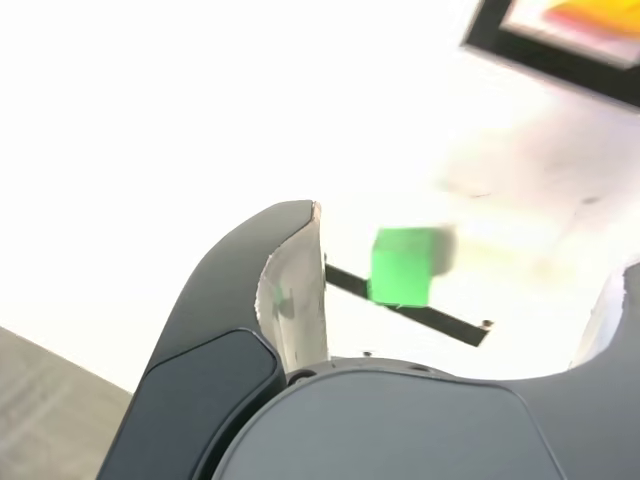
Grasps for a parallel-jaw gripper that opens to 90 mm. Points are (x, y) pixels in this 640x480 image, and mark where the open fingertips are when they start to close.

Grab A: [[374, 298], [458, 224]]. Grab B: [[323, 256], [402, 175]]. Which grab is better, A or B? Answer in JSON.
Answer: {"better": "A", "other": "misses"}

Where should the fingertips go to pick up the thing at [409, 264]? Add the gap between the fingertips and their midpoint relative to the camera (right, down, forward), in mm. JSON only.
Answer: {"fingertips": [[362, 256], [449, 259]], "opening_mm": 61, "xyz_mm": [63, 13, 280]}

